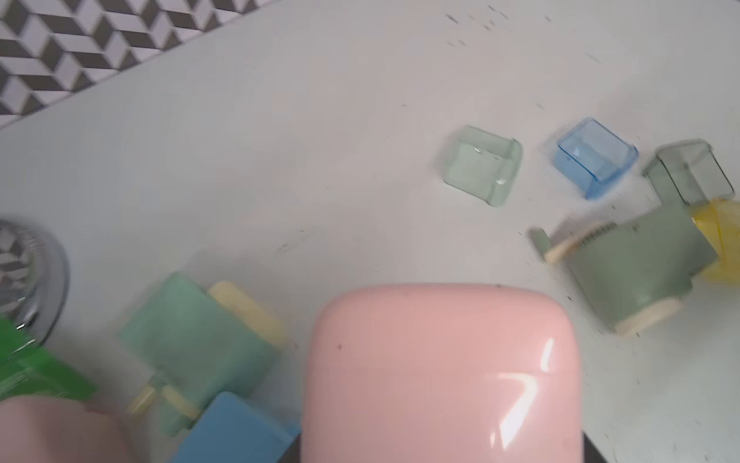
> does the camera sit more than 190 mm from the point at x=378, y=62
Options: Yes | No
Yes
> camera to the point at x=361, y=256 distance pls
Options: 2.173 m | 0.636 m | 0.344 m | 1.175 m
0.344 m
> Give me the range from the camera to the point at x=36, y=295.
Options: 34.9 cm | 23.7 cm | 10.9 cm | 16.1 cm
34.9 cm
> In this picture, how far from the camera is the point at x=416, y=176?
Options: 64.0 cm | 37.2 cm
37.2 cm
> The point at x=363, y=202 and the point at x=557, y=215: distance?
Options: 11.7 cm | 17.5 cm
17.5 cm
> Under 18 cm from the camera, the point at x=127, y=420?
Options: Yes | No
No
